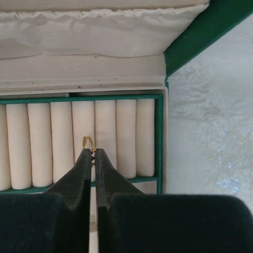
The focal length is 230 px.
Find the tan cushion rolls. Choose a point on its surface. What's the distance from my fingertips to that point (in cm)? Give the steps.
Where the fingertips would meet: pixel (93, 153), depth ≈ 15.0 cm
Tan cushion rolls: pixel (20, 145), depth ≈ 16.4 cm
Ahead = object depth - fingertip depth = 16.4 - 15.0 = 1.4 cm
Right of the fingertips ≈ -5.3 cm
Down from the fingertips ≈ -0.4 cm
Distance = √(ahead² + right² + down²) = √(1.4² + (-5.3)² + (-0.4)²) = 5.5 cm
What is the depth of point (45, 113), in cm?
16.4
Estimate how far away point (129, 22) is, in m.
0.119
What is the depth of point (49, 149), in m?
0.169
